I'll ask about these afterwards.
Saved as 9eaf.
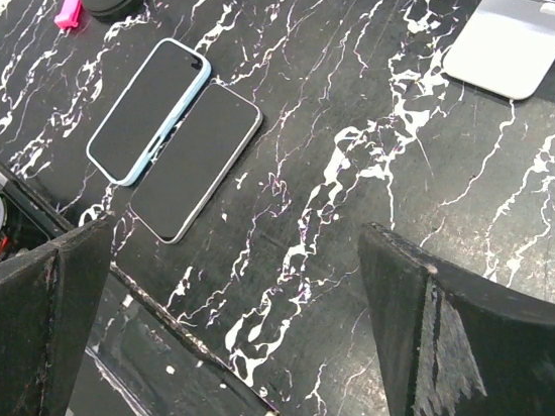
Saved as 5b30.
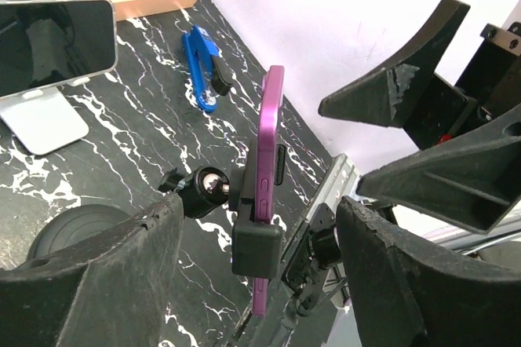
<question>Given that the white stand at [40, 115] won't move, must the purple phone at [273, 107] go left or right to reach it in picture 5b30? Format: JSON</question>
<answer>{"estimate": "left"}</answer>
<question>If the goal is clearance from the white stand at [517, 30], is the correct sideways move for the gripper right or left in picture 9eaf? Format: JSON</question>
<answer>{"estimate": "left"}</answer>
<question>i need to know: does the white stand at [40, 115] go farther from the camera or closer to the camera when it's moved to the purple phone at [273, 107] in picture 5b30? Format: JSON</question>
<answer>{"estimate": "closer"}</answer>
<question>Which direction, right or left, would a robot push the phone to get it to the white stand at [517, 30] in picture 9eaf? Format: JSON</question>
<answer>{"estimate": "right"}</answer>
